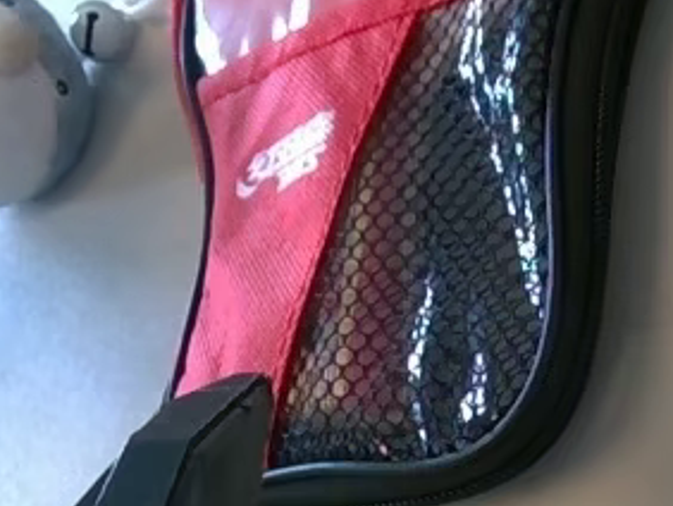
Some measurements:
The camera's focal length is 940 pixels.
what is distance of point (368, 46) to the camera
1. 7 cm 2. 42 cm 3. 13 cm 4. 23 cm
4
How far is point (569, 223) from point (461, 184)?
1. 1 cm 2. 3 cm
2
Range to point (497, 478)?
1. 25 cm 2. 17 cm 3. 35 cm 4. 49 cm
2
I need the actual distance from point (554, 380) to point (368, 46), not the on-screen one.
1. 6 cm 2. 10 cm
2
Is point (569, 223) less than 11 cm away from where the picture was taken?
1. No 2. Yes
1
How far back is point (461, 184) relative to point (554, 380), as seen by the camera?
3 cm
